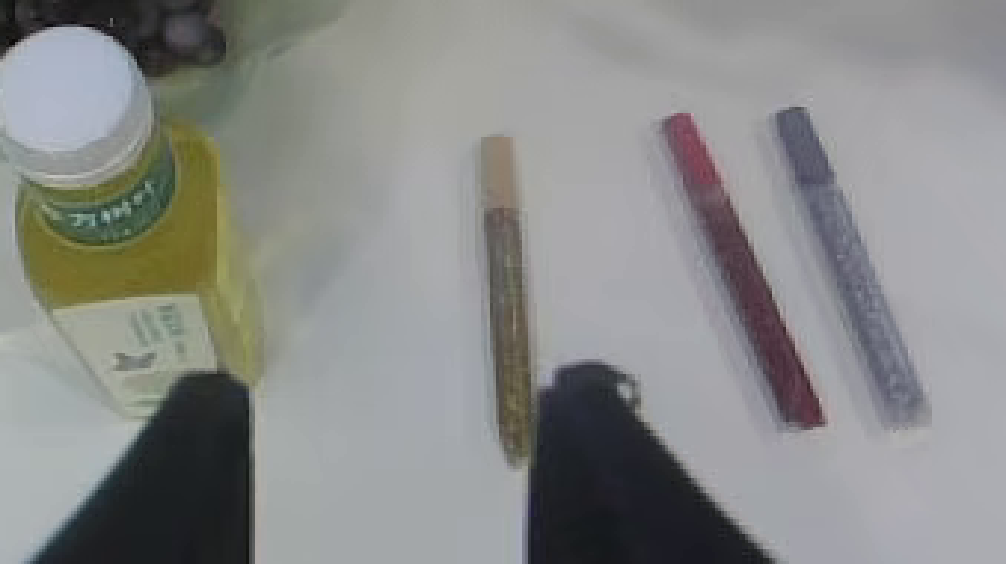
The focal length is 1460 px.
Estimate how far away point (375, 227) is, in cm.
57.3
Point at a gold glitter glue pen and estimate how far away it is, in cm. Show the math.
Location: (511, 316)
Edge pixels: (497, 137), (519, 463)
Apparent size = sqrt((519 - 497)^2 + (463 - 137)^2) = 327 px
Actual size ≈ 12.9 cm
Depth = focal length * actual size / apparent size = 1460 * 12.9 / 327 = 57.6 cm
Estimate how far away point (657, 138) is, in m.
0.587
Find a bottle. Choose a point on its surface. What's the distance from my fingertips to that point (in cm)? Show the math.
Where the fingertips would meet: pixel (391, 473), depth ≈ 12.0 cm
Bottle: pixel (129, 238), depth ≈ 41.4 cm
Ahead = object depth - fingertip depth = 41.4 - 12.0 = 29.4 cm
Right of the fingertips ≈ -6.9 cm
Down from the fingertips ≈ 1.1 cm
Total distance = sqrt(ahead^2 + right^2 + down^2) = sqrt(29.4^2 + (-6.9)^2 + 1.1^2) = 30.2 cm
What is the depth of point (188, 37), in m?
0.581
